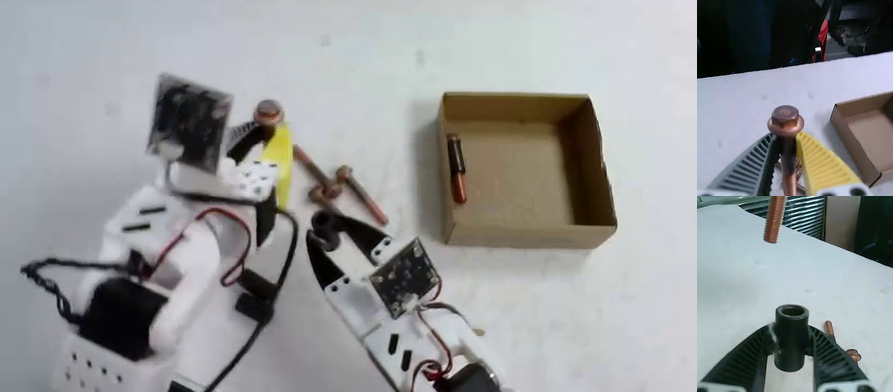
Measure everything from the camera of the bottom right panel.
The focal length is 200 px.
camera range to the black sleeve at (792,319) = 4 inches.
